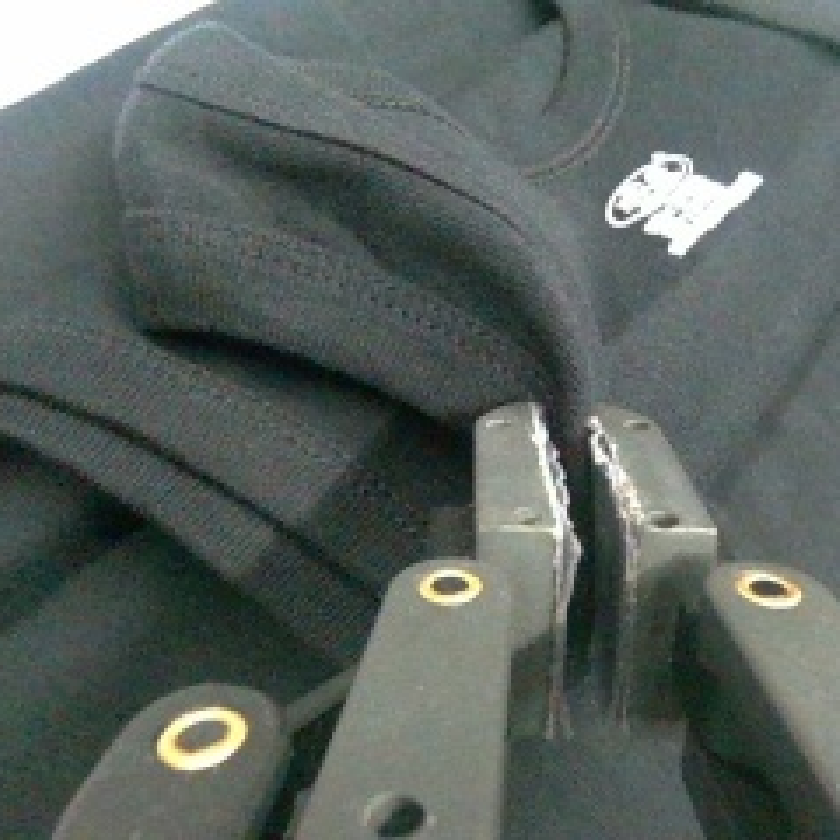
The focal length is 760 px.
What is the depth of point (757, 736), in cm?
6.0
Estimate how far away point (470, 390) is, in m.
0.114
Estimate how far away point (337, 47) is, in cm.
17.7
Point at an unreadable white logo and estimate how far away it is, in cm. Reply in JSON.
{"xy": [687, 197], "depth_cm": 17.1}
